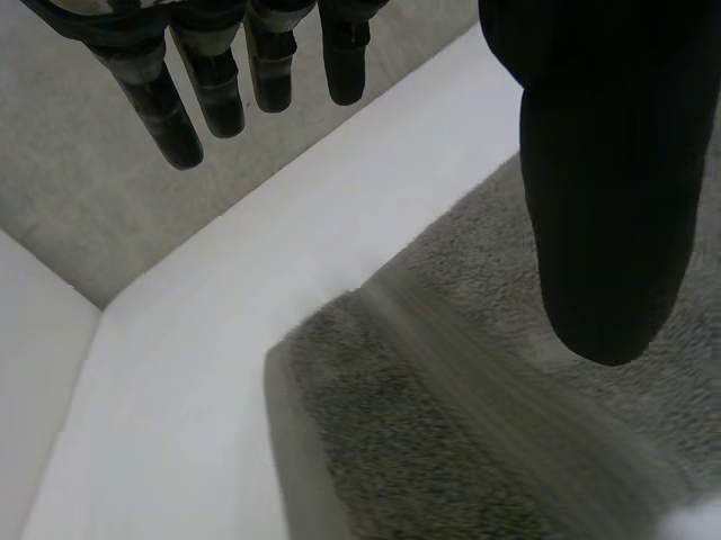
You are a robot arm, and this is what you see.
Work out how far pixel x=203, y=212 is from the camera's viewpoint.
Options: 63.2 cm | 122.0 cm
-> 63.2 cm
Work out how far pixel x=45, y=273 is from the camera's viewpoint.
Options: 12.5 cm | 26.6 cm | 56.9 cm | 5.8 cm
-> 56.9 cm
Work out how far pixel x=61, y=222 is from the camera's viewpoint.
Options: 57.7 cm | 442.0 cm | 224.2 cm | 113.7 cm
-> 57.7 cm
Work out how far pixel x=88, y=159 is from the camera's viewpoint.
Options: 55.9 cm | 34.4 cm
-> 55.9 cm
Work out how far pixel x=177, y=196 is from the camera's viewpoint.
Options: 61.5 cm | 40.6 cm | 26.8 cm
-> 61.5 cm
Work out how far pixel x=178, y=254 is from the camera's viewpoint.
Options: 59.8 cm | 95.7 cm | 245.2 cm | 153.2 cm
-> 59.8 cm
